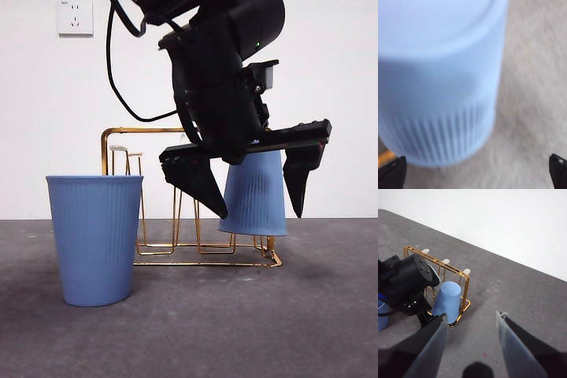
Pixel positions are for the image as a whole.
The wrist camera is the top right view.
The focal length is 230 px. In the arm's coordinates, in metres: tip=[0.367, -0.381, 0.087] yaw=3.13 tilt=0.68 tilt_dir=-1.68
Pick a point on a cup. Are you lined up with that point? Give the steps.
Cup: pixel (419, 70)
Going straight down, the gripper lands at: (472, 172)
Offset right in the image ≈ -0.027 m
Offset up in the image ≈ 0.033 m
Image right, in the arm's axes = (cos(yaw), sin(yaw)) = (cos(3.13), sin(3.13)) = (-1.000, 0.012)
Image up, in the arm's axes = (-sin(yaw), cos(yaw)) = (-0.012, -1.000)
Move = offset right × image right + offset up × image up = -0.027 × (-1.000, 0.012) + 0.033 × (-0.012, -1.000) = (0.027, -0.033) m
Goal = tip + move = (0.367, -0.381) + (0.027, -0.033) = (0.394, -0.414) m
Distance to move = √(0.027² + (-0.033)²) = 0.043 m
Lined up (within 0.02 m)? 0.043 ≥ 0.02, so no
